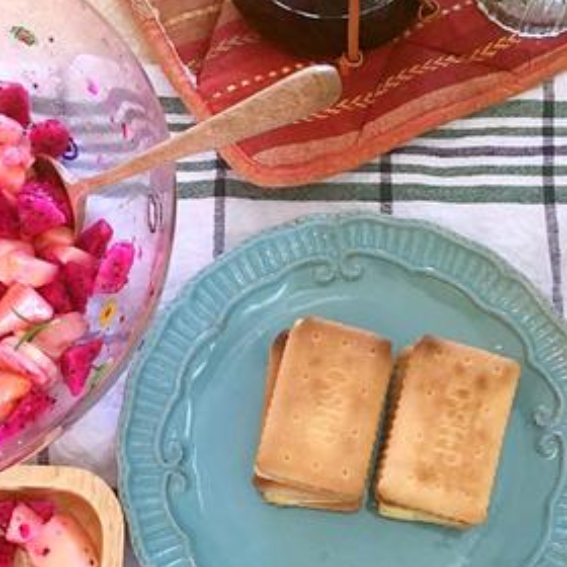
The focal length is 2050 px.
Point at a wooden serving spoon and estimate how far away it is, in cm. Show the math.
Pixel: (209, 132)
Opposite edges: (63, 189), (339, 79)
Apparent size = √((339 − 63)² + (189 − 79)²) = 297 px
True size ≈ 14.8 cm
Distance = focal length × true size ÷ apparent size = 2050 × 14.8 ÷ 297 = 102.2 cm
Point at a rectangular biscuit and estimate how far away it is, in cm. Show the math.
Pixel: (322, 416)
Opposite edges: (302, 505), (341, 325)
Apparent size = √((341 − 302)² + (505 − 325)²) = 184 px
True size ≈ 9.4 cm
Distance = focal length × true size ÷ apparent size = 2050 × 9.4 ÷ 184 = 104.7 cm
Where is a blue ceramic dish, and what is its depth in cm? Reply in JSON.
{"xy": [361, 559], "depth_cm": 106.1}
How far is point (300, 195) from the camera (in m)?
1.135
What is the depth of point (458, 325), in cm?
108.8
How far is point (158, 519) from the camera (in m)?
1.058
